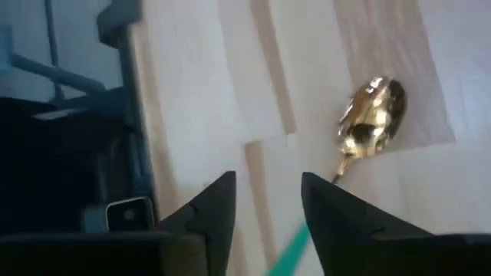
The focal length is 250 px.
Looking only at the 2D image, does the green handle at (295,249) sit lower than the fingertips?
Yes.
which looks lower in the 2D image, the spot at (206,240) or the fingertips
In the 2D image, the spot at (206,240) appears lower than the fingertips.
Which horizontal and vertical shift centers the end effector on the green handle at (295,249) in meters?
Shift 0.024 metres right and 0.079 metres down.
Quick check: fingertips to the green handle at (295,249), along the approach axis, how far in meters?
That'd be 0.040 metres.
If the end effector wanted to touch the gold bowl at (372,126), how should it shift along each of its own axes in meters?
To get to the gold bowl at (372,126): 0.067 metres right, 0.009 metres up and 0.051 metres forward.
